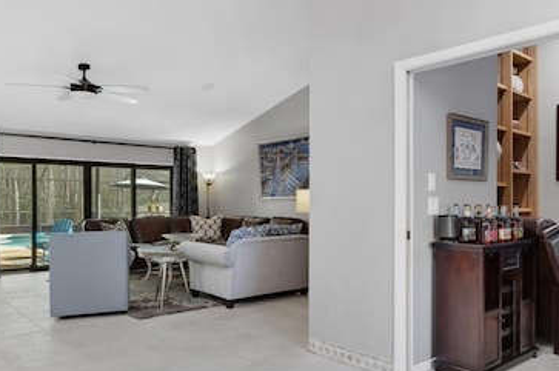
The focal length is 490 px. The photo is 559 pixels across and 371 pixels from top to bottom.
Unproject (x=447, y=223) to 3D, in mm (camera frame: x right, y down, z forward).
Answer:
(1105, 256, 3161)

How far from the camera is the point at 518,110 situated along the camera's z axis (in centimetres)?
592

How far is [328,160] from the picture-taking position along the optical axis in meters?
3.54

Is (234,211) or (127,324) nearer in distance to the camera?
(127,324)

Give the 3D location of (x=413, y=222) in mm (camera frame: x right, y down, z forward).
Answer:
(864, 241, 3099)

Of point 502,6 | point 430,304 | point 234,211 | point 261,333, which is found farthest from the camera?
point 234,211

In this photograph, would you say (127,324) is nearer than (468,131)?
No

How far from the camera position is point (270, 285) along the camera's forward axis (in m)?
5.51

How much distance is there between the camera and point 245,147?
9113mm

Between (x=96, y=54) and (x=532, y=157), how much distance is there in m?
5.31

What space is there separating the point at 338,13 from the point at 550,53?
3.67 meters

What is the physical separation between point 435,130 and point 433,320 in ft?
4.26

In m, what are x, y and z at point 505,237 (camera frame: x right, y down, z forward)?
(1.55, 0.36, 3.27)

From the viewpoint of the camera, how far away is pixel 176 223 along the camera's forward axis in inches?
340

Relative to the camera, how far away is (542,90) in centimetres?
590

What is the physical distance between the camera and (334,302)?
347cm

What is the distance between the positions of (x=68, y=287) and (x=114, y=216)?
13.8ft

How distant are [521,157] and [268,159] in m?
4.14

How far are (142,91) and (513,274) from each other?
407 centimetres

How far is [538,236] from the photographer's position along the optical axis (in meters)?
3.60

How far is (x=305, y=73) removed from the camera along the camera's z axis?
7428mm

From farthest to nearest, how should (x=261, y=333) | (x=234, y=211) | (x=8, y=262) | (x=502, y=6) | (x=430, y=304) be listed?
(x=234, y=211) → (x=8, y=262) → (x=261, y=333) → (x=430, y=304) → (x=502, y=6)

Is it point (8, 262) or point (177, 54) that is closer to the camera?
point (177, 54)
